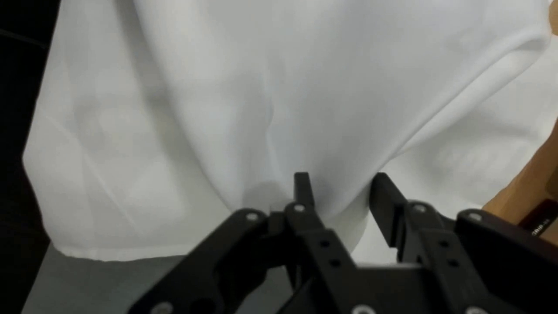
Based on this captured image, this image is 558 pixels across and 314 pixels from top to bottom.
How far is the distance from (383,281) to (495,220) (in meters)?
0.059

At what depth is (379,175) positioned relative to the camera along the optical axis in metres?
0.161

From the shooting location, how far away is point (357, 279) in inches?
3.12

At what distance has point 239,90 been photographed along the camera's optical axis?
0.603 feet

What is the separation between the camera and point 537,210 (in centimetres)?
31.4

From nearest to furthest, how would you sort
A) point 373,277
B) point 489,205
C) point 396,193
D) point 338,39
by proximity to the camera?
point 373,277 < point 396,193 < point 338,39 < point 489,205

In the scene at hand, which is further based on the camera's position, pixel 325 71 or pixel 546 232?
pixel 546 232

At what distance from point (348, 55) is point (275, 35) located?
0.044m

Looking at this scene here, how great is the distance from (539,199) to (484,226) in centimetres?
27.3

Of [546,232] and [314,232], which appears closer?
[314,232]

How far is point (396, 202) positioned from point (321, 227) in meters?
0.041

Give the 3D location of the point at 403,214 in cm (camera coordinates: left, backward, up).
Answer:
(-5.0, -13.1, -2.3)

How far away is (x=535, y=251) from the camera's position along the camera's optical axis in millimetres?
99

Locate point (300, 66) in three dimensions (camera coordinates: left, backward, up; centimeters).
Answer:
(-1.1, -18.3, 5.3)

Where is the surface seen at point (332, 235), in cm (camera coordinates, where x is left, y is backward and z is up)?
(-1.6, -10.1, -2.4)

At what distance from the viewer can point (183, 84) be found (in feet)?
0.577

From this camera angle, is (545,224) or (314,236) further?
(545,224)

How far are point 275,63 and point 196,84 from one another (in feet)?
0.152

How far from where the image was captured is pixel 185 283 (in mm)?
87

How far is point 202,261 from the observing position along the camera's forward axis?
0.313 feet

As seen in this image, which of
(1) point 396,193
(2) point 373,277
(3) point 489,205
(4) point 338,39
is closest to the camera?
(2) point 373,277

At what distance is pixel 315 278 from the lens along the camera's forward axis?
0.278ft

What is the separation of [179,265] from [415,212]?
87 millimetres
